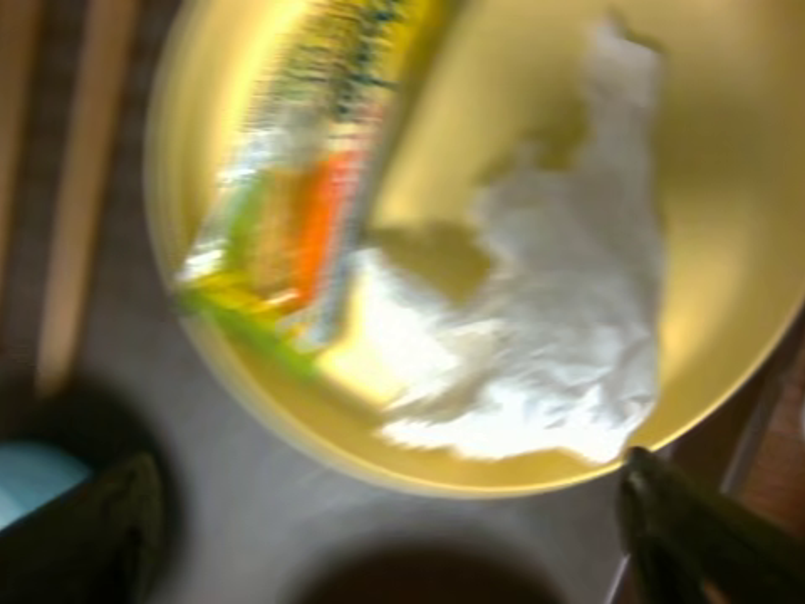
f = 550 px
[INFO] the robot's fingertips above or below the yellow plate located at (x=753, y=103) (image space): Below
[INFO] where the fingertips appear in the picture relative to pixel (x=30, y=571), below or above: Above
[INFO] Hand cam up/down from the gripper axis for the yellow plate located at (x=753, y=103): Up
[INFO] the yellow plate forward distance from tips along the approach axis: 7.6 centimeters
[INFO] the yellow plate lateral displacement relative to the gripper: 9.6 centimeters right
